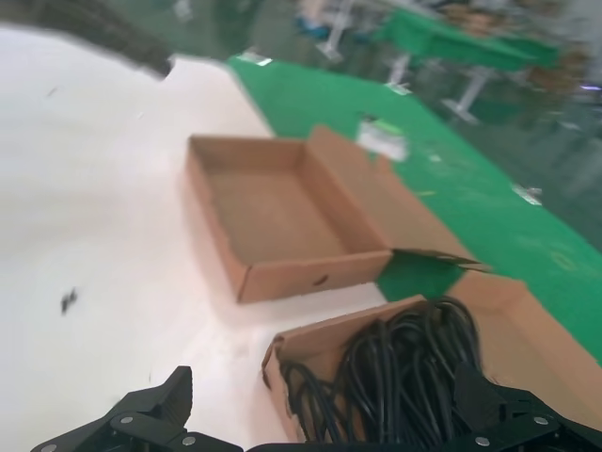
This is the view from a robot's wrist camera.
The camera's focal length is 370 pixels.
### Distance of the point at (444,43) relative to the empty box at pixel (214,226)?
2.75 m

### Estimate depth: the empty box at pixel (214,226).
0.40 m

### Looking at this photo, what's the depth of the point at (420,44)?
2.57 m

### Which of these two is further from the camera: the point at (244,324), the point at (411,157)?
The point at (411,157)

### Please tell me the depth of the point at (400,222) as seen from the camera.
0.54 m

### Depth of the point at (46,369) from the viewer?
0.27 m

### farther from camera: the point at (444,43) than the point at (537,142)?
No

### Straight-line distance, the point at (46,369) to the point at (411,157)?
0.69 m

